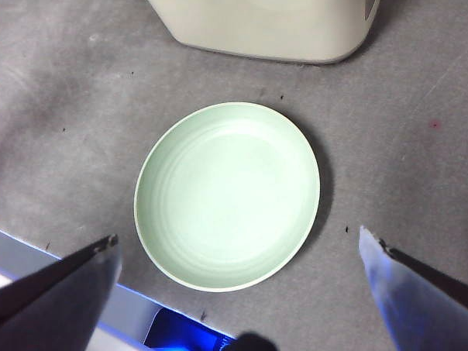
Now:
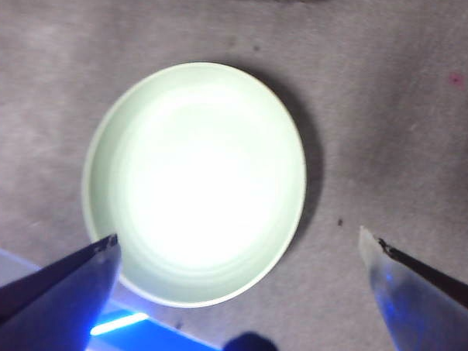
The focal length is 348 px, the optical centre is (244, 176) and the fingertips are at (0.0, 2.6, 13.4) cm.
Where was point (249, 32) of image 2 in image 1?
[276, 85]
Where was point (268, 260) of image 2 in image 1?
[285, 257]
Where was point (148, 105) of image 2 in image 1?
[193, 133]
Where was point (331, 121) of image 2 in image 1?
[339, 151]
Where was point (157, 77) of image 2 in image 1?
[203, 111]
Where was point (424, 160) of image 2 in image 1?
[413, 182]
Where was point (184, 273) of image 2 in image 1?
[213, 268]
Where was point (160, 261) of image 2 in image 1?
[192, 257]
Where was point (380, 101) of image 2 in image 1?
[378, 138]
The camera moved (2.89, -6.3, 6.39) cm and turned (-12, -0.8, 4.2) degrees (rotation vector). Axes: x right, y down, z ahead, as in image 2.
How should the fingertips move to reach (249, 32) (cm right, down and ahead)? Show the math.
In image 1: (276, 85)
Lens distortion: small
Corrected for the turn = (276, 85) rotated by (12, 0.8, -4.2) degrees = (274, -1)
Disparity in y = -1 − 32 = -33 px
Pixels from centre = -1 − 176 = -177 px
Depth = (focal length × move down − pixels from centre × move ahead) / disparity = (348 × (-6.3) − (-177) × 6.39) / (-33) = (-2192.4 − (-1131.03)) / (-33) = -1061.37 / (-33) = 32.2 cm
Right of the camera = (x − centre x) × depth / focal length = (249 − 244) × 32.2 / 348 = 0.5 cm
Down from the camera = (y − centre y) × depth / focal length = (32 − 176) × 32.2 / 348 = -13.3 cm
Offset = (right, down, depth) − fingertips = (0.5, -13.3, 32.2) − (0.0, 2.6, 13.4) = (0.5, -15.9, 18.8) cm
Is that point where the fingertips would close? no
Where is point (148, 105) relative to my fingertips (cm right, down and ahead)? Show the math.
In image 1: (193, 133)
Lens distortion: small
Corrected for the turn = (193, 133) rotated by (12, 0.8, -4.2) degrees = (190, 60)
Disparity in y = 60 − 105 = -45 px
Pixels from centre = 60 − 176 = -116 px
Depth = (focal length × move down − pixels from centre × move ahead) / disparity = (348 × (-6.3) − (-116) × 6.39) / (-45) = (-2192.4 − (-741.24)) / (-45) = -1451.16 / (-45) = 32.2 cm
Right of the camera = (x − centre x) × depth / focal length = (148 − 244) × 32.2 / 348 = -8.9 cm
Down from the camera = (y − centre y) × depth / focal length = (105 − 176) × 32.2 / 348 = -6.6 cm
Offset = (right, down, depth) − fingertips = (-8.9, -6.6, 32.2) − (0.0, 2.6, 13.4) = (-8.9, -9.2, 18.8) cm
Is that point where the fingertips would close? no
